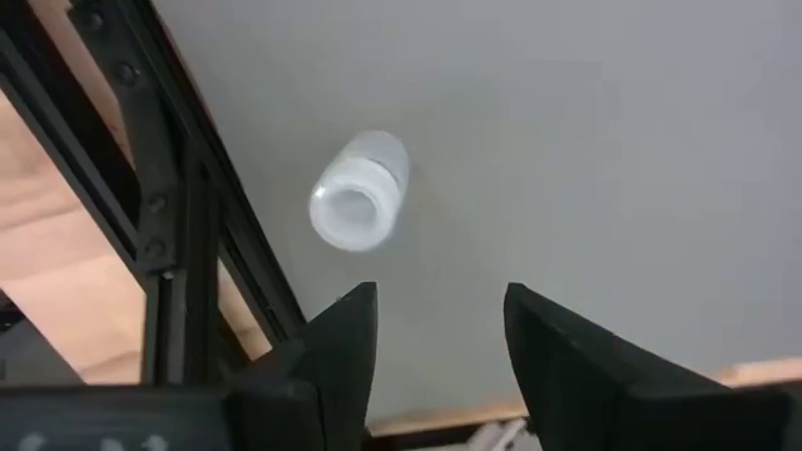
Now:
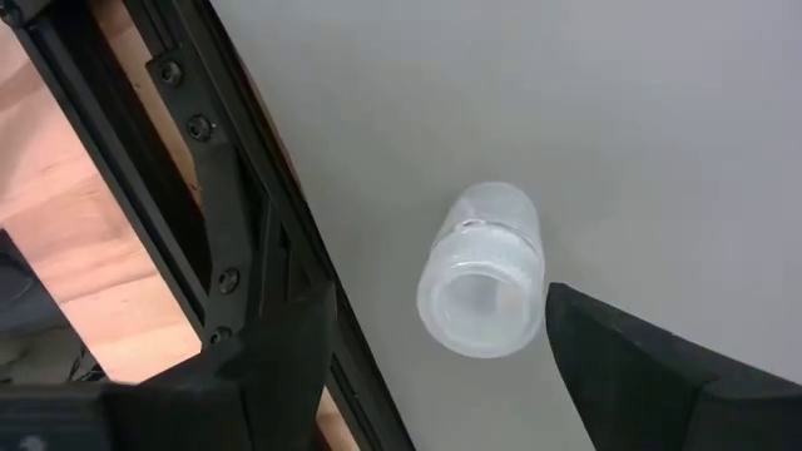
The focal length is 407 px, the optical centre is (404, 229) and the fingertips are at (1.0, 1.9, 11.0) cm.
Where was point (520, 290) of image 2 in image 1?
[382, 204]
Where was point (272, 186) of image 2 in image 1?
[191, 126]
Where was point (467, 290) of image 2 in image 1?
[345, 200]
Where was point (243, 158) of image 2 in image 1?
[166, 102]
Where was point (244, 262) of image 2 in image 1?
[171, 187]
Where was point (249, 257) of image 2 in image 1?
[176, 184]
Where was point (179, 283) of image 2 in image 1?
[105, 215]
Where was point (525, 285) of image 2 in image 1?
[385, 202]
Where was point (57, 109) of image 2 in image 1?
out of view
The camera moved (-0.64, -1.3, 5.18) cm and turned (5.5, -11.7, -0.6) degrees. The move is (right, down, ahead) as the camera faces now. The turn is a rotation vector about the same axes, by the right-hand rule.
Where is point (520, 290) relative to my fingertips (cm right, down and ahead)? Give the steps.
Match in image 1: (382, 204)
Lens distortion: small
Without the rotation = (382, 204) rotated by (-5.5, 11.7, 0.6) degrees = (466, 243)
Parallax in x = 466 − 520 = -54 px
Pixels from centre = 466 − 404 = 62 px
Depth = (focal length × move right − pixels from centre × move ahead) ÷ parallax = (407 × (-0.64) − 62 × 5.18) ÷ (-54) = (-260.48 − 321.16) ÷ (-54) = -581.64 ÷ (-54) = 10.8 cm
Right of the camera = (x − centre x) × depth ÷ focal length = (520 − 404) × 10.8 ÷ 407 = 3.1 cm
Down from the camera = (y − centre y) × depth ÷ focal length = (290 − 229) × 10.8 ÷ 407 = 1.6 cm
Offset = (right, down, depth) − fingertips = (3.1, 1.6, 10.8) − (1.0, 1.9, 11.0) = (2.1, -0.3, -0.2) cm
If I closed now, would that point be between the fingertips? maybe
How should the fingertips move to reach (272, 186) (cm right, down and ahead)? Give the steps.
Match in image 1: (191, 126)
Lens distortion: small
Without the rotation = (191, 126) rotated by (-5.5, 11.7, 0.6) degrees = (291, 172)
Parallax in x = 291 − 272 = 19 px
Pixels from centre = 291 − 404 = -113 px
Depth = (focal length × move right − pixels from centre × move ahead) ÷ parallax = (407 × (-0.64) − (-113) × 5.18) ÷ 19 = (-260.48 − (-585.34)) ÷ 19 = 324.86 ÷ 19 = 17.1 cm
Right of the camera = (x − centre x) × depth ÷ focal length = (272 − 404) × 17.1 ÷ 407 = -5.5 cm
Down from the camera = (y − centre y) × depth ÷ focal length = (186 − 229) × 17.1 ÷ 407 = -1.8 cm
Offset = (right, down, depth) − fingertips = (-5.5, -1.8, 17.1) − (1.0, 1.9, 11.0) = (-6.5, -3.7, 6.1) cm
If I closed now, would that point be between the fingertips? no
